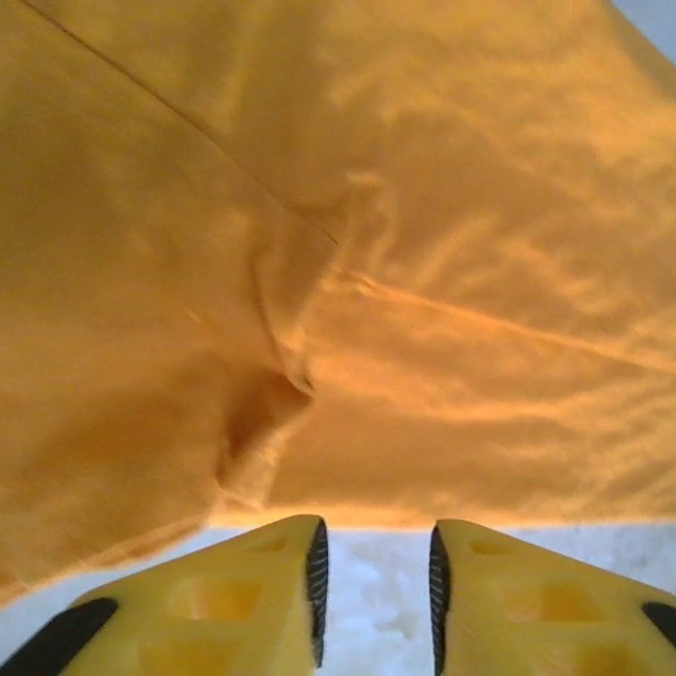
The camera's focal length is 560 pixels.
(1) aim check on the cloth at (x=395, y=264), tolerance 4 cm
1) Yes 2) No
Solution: 1
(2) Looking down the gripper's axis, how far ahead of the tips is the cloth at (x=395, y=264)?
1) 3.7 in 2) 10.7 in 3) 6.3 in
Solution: 1
